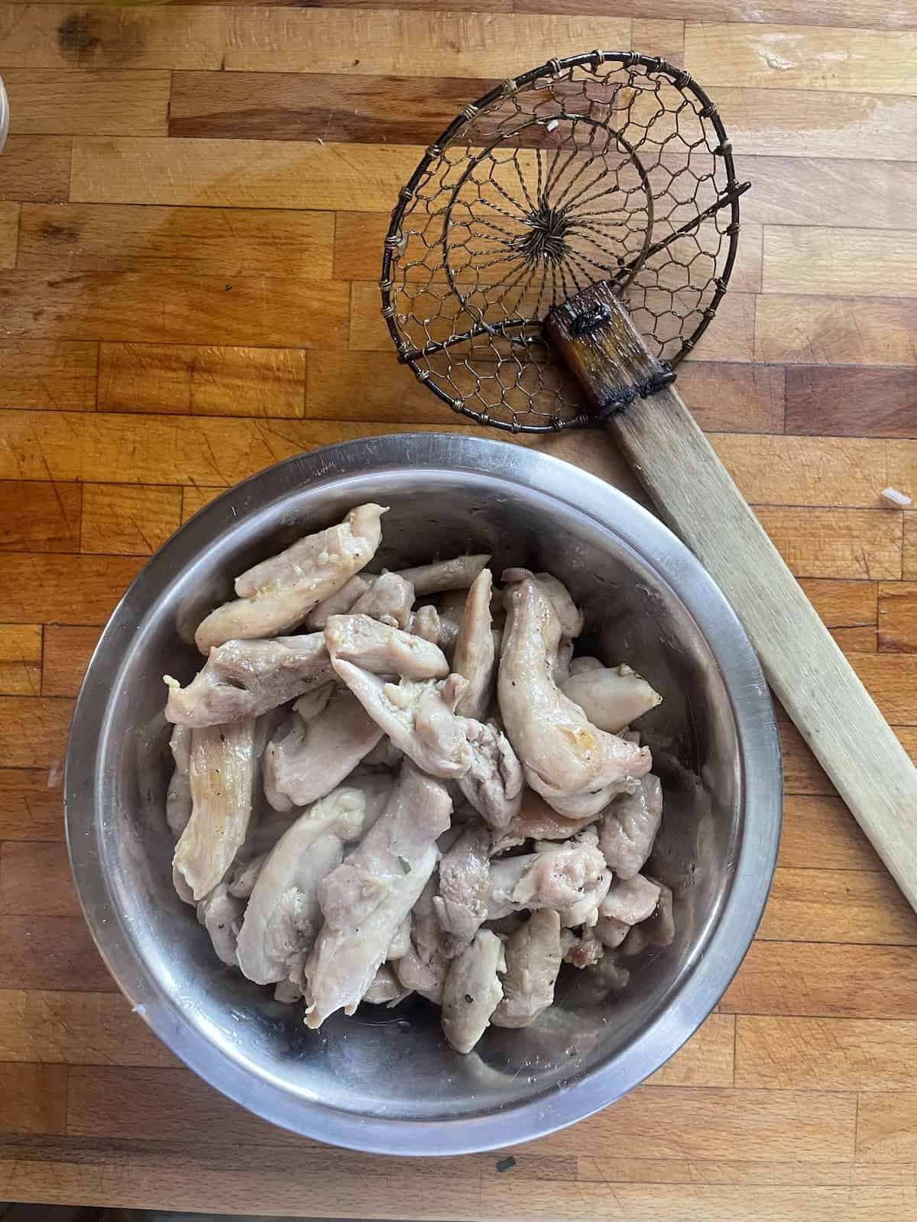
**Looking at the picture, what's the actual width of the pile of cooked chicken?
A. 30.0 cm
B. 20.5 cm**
B

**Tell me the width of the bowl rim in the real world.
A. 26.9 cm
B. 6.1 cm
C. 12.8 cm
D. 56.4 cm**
A

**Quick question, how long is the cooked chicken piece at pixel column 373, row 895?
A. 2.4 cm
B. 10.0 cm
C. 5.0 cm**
B

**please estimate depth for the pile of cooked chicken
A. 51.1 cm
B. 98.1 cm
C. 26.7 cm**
A

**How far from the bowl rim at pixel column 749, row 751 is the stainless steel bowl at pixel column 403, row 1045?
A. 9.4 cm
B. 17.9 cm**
B

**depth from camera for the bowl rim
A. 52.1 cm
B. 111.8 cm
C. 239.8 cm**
A

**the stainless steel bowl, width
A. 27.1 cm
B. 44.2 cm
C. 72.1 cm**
A

